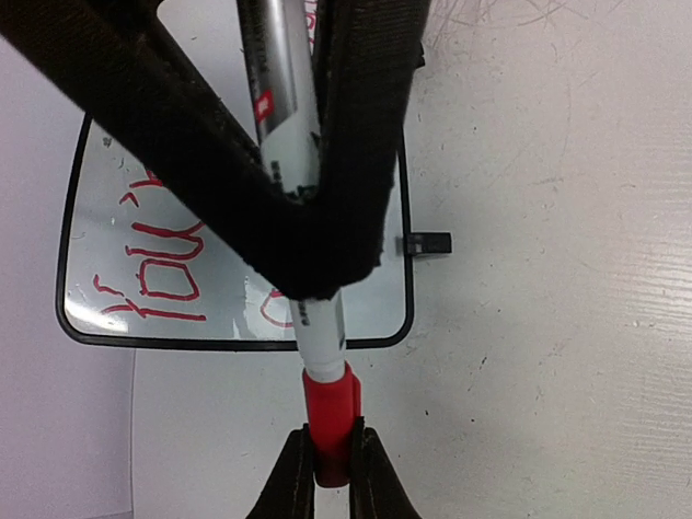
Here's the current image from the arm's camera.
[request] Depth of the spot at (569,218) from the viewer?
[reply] 19.7 centimetres
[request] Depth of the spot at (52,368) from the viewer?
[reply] 45.4 centimetres
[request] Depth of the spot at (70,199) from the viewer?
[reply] 17.0 centimetres
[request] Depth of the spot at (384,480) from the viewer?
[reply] 6.8 centimetres
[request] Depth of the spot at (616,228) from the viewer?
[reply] 17.8 centimetres
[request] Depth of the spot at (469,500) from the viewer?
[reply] 20.7 centimetres
